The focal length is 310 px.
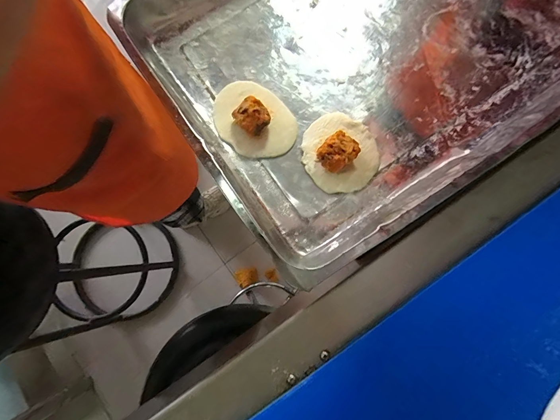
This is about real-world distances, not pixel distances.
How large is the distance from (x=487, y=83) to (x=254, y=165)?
0.984 feet

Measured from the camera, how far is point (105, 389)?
3.456ft

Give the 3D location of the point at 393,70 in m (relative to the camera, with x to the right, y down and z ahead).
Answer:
(0.143, -0.175, 0.394)

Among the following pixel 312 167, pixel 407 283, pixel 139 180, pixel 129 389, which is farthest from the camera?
pixel 129 389

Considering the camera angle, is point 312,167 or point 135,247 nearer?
point 312,167

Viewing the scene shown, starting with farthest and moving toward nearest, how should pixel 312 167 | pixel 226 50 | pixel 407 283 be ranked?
pixel 226 50, pixel 312 167, pixel 407 283

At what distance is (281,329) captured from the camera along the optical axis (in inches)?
12.63

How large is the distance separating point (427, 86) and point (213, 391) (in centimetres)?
42.4

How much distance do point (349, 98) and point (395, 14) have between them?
0.421ft

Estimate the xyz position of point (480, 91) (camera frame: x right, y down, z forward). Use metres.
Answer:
(0.243, -0.143, 0.381)

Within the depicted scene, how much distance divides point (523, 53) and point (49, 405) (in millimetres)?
1257

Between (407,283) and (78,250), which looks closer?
(407,283)

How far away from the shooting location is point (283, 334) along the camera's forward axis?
31.9cm

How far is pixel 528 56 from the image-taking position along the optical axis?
38.7cm

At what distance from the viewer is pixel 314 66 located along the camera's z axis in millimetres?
398

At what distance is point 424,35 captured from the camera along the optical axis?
1.308 feet

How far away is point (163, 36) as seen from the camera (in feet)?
1.316

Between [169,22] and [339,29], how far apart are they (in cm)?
21.6

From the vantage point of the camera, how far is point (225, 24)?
407mm

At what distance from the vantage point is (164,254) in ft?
3.490

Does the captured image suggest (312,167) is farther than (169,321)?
No

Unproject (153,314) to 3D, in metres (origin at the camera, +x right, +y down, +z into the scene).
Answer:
(-0.424, 0.352, 1.055)

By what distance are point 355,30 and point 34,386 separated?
4.178 ft
